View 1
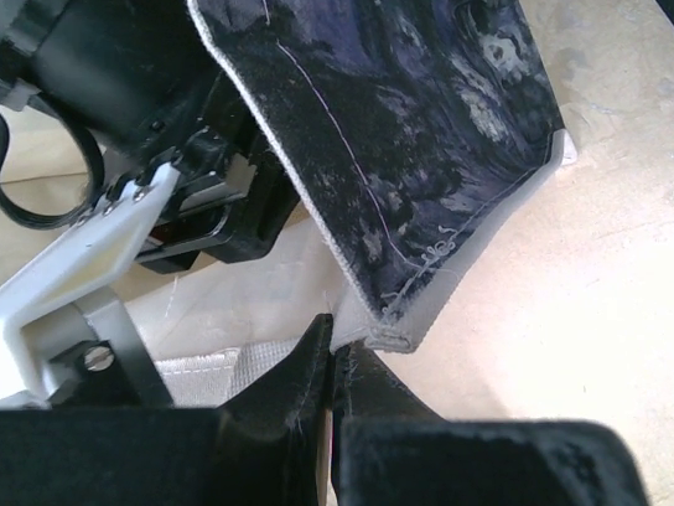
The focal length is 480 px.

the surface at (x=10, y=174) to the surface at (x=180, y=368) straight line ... 26.6cm
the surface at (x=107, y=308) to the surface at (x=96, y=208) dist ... 3.4cm
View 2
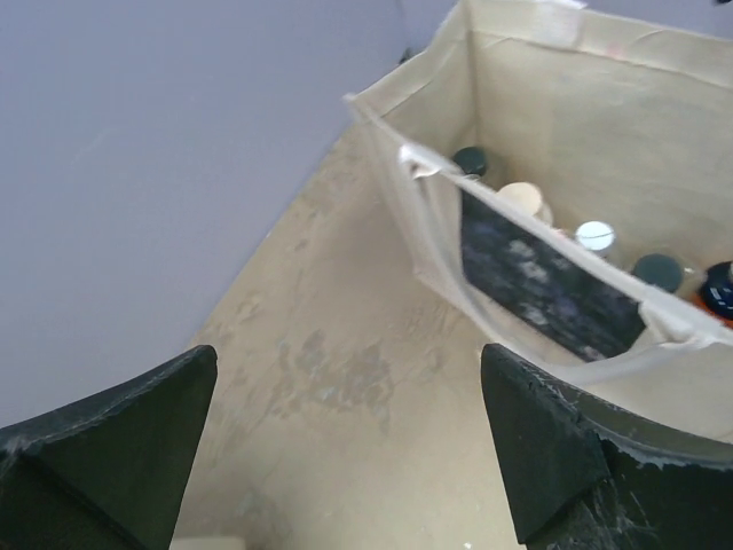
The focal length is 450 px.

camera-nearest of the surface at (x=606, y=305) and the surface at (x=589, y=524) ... the surface at (x=589, y=524)
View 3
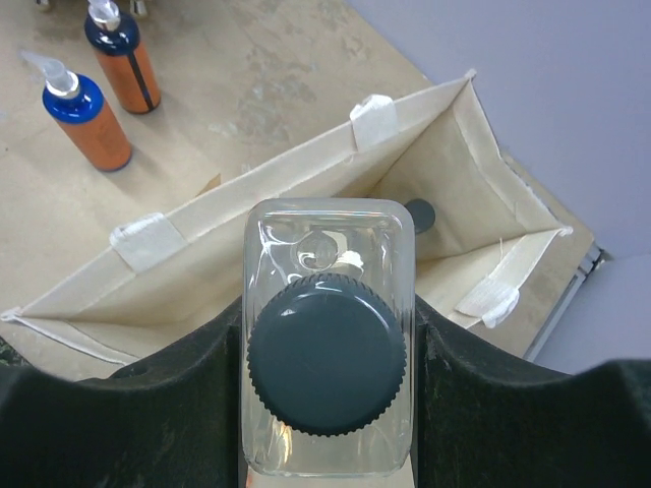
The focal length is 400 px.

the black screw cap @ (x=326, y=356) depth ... 8.5cm
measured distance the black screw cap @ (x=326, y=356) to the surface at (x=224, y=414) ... 2.5cm
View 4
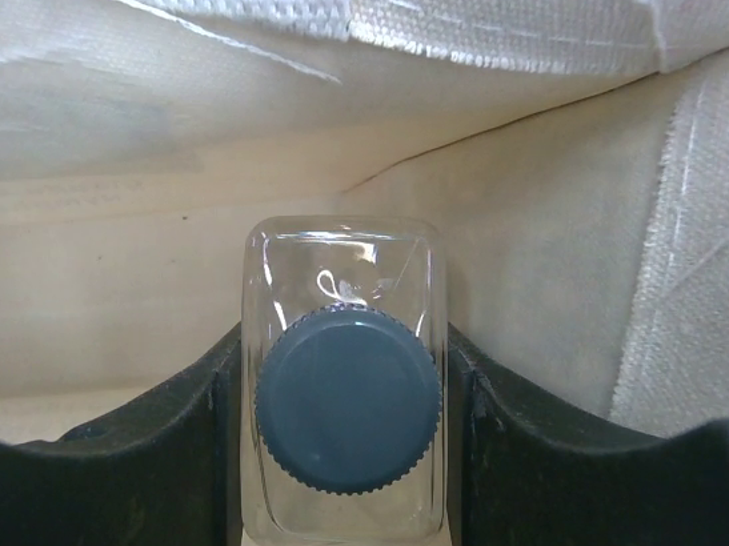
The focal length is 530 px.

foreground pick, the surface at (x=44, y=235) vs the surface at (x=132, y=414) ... the surface at (x=132, y=414)
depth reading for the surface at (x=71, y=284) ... 30.6cm
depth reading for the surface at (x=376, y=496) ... 11.5cm
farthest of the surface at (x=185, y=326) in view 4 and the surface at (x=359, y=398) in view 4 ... the surface at (x=185, y=326) in view 4
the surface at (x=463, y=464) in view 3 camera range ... 7.1cm
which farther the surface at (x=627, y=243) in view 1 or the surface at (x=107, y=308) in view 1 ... the surface at (x=627, y=243) in view 1
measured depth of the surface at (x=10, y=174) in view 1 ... 36.6cm
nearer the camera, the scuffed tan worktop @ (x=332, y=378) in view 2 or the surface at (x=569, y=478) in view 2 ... the surface at (x=569, y=478) in view 2
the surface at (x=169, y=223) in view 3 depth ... 26.1cm
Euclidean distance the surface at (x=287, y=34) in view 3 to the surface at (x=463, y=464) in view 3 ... 69.5cm
